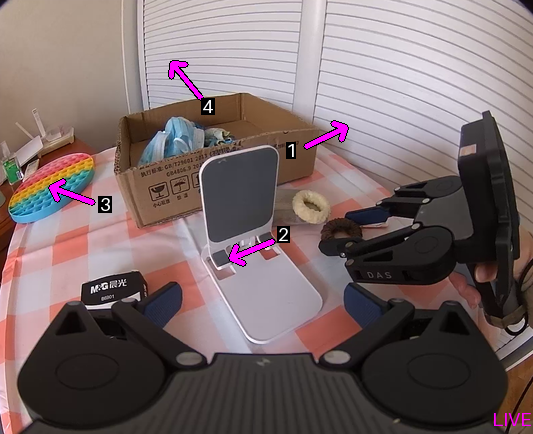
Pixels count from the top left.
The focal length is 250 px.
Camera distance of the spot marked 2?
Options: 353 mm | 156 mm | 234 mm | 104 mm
234 mm
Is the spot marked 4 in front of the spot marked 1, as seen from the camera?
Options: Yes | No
No
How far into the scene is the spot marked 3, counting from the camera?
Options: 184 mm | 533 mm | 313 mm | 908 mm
313 mm
